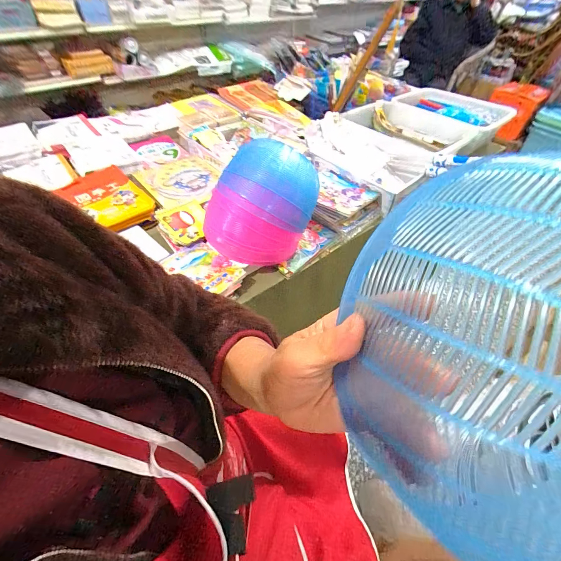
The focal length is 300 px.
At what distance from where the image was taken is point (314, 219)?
2.870ft

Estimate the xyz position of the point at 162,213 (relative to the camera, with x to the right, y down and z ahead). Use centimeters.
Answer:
(-32.7, -18.6, 82.6)

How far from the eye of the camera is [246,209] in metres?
0.665

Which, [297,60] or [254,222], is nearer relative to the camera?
[254,222]

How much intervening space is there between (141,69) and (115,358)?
204.5cm

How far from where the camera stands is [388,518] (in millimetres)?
606

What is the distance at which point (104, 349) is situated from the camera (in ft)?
0.546

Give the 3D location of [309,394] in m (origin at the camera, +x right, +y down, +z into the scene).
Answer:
(0.019, 0.075, 0.195)

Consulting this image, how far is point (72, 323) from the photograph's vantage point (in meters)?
0.156

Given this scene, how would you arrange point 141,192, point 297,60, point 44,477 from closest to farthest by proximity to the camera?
1. point 44,477
2. point 141,192
3. point 297,60

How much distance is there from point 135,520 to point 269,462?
415mm

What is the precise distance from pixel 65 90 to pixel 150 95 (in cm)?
50.4

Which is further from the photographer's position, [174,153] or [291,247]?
[174,153]

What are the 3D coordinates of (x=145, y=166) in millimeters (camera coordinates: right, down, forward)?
(-469, -395, 1036)

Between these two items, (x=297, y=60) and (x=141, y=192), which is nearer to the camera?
(x=141, y=192)

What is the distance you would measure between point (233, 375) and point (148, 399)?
7.1cm

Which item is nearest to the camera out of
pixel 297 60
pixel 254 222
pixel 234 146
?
pixel 254 222

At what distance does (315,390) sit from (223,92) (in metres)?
1.714

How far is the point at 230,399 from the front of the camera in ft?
1.004

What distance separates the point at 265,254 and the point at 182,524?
21.66 inches

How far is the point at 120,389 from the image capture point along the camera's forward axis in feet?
0.689

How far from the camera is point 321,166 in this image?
3.371 ft

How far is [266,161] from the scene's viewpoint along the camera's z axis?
2.273 ft
